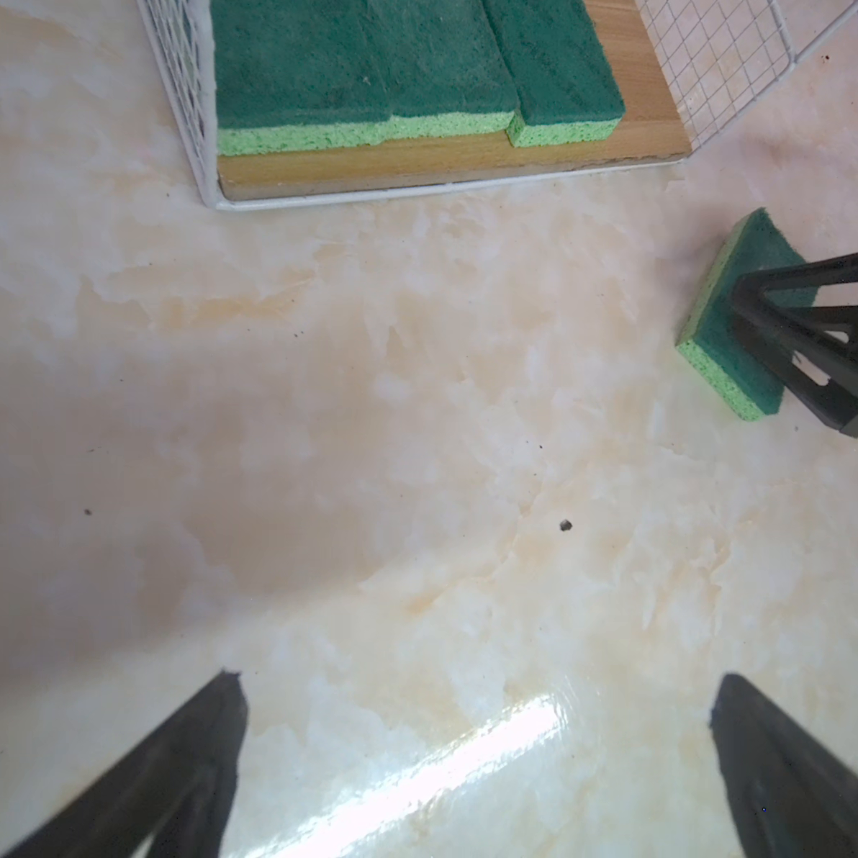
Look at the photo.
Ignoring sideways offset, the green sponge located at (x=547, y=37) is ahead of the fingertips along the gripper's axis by 0.246 meters.
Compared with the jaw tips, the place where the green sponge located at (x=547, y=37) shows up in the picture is higher.
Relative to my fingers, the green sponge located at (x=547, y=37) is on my right.
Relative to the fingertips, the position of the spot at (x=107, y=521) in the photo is higher.
